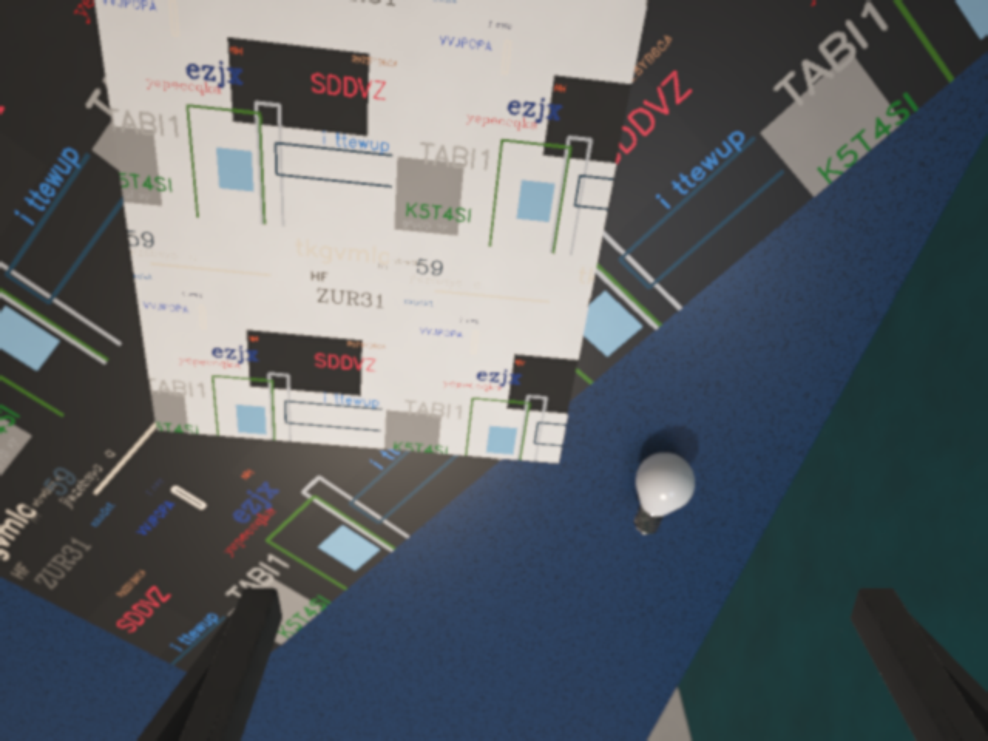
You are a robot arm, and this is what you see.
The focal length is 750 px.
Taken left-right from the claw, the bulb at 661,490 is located 7.1 centimeters right.
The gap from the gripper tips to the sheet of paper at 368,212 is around 24.3 centimeters.
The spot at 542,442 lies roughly 27.3 centimeters from the fingertips.
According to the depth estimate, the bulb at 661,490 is 37.6 centimeters from the camera.
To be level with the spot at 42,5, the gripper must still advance 22.7 centimeters.
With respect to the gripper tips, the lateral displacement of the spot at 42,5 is 18.7 centimeters left.
